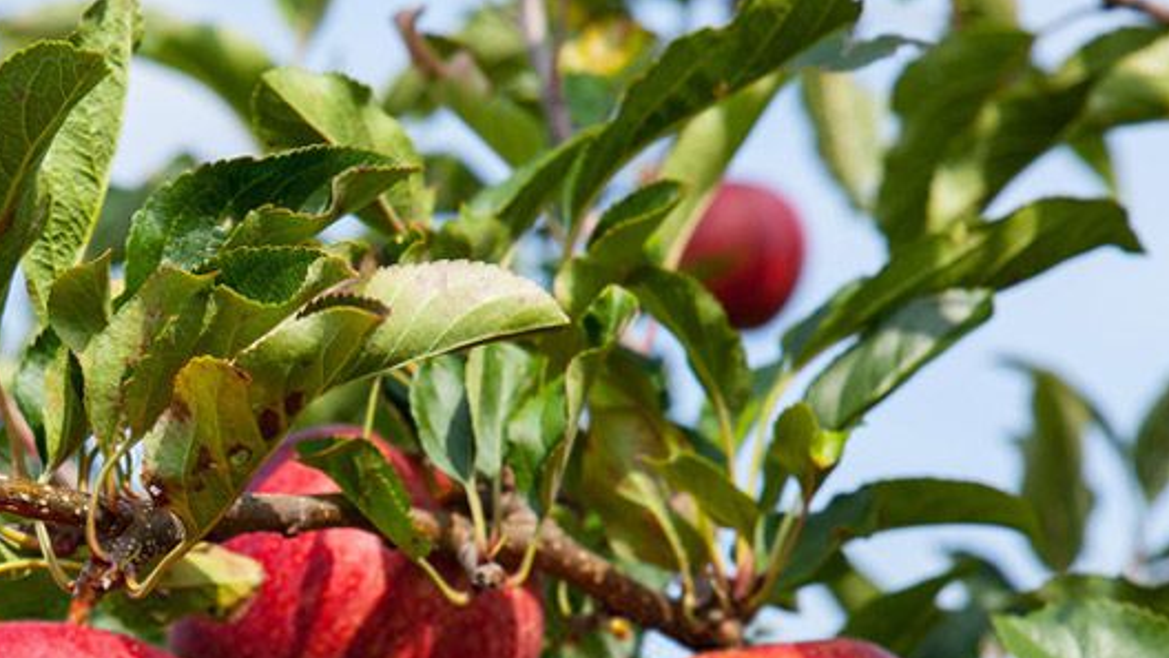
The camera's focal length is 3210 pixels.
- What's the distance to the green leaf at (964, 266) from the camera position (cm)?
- Looks like 66.0 cm.
